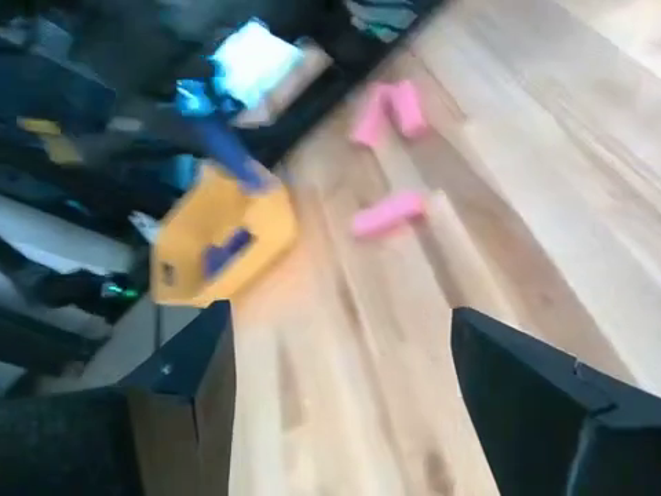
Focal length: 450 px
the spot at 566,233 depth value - 33.1 centimetres.
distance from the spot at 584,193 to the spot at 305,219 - 31.4 centimetres.
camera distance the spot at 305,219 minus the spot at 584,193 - 22.2 centimetres.
